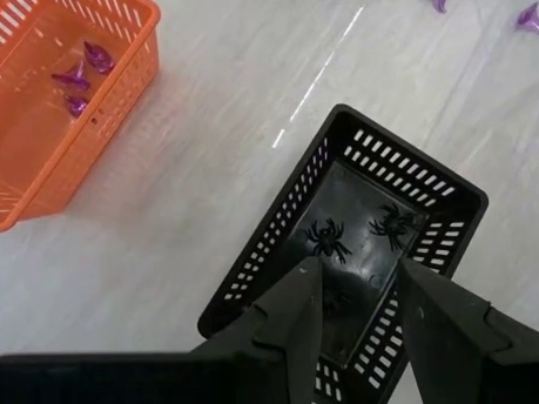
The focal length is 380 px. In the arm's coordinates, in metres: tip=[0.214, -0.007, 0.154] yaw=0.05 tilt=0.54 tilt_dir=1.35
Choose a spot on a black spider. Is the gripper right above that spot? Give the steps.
Black spider: at (327, 237)
Spot straight below the gripper: (306, 274)
Offset right in the picture ≈ 0.014 m
Offset up in the picture ≈ 0.024 m
Picture right, in the arm's axes = (cos(yaw), sin(yaw)) = (cos(0.05), sin(0.05)) = (0.999, 0.050)
Picture up, in the arm's axes = (-sin(yaw), cos(yaw)) = (-0.050, 0.999)
Move = offset right · picture right + offset up · picture up = 0.014 · (0.999, 0.050) + 0.024 · (-0.050, 0.999) = (0.013, 0.025) m
Target = tip + move = (0.214, -0.007) + (0.013, 0.025) = (0.227, 0.018) m
Distance to move = √(0.013² + 0.025²) = 0.028 m
Lined up (within 0.02 m)? 0.028 ≥ 0.02, so no
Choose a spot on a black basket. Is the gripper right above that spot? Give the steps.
Black basket: at (361, 170)
Spot straight below the gripper: (306, 274)
Offset right in the picture ≈ 0.038 m
Offset up in the picture ≈ 0.072 m
Picture right, in the arm's axes = (cos(yaw), sin(yaw)) = (cos(0.05), sin(0.05)) = (0.999, 0.050)
Picture up, in the arm's axes = (-sin(yaw), cos(yaw)) = (-0.050, 0.999)
Move = offset right · picture right + offset up · picture up = 0.038 · (0.999, 0.050) + 0.072 · (-0.050, 0.999) = (0.034, 0.074) m
Target = tip + move = (0.214, -0.007) + (0.034, 0.074) = (0.248, 0.067) m
Distance to move = √(0.034² + 0.074²) = 0.081 m
Lined up (within 0.02 m)? 0.081 ≥ 0.02, so no
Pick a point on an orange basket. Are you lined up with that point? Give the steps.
Orange basket: at (24, 150)
Spot straight below the gripper: (306, 274)
Offset right in the picture ≈ -0.189 m
Offset up in the picture ≈ 0.081 m
Picture right, in the arm's axes = (cos(yaw), sin(yaw)) = (cos(0.05), sin(0.05)) = (0.999, 0.050)
Picture up, in the arm's axes = (-sin(yaw), cos(yaw)) = (-0.050, 0.999)
Move = offset right · picture right + offset up · picture up = -0.189 · (0.999, 0.050) + 0.081 · (-0.050, 0.999) = (-0.193, 0.071) m
Target = tip + move = (0.214, -0.007) + (-0.193, 0.071) = (0.021, 0.064) m
Distance to move = √((-0.193)² + 0.071²) = 0.206 m
Lined up (within 0.02 m)? 0.206 ≥ 0.02, so no
